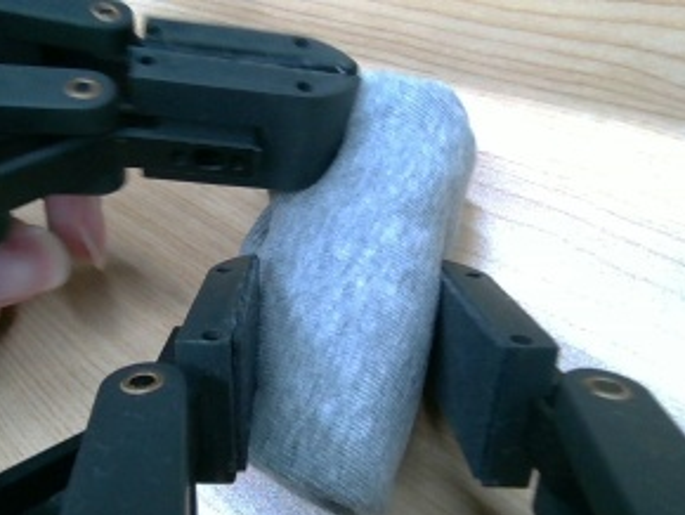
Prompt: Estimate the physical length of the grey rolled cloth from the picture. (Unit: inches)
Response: 2.9 in.

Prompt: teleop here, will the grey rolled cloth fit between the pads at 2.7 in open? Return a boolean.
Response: True

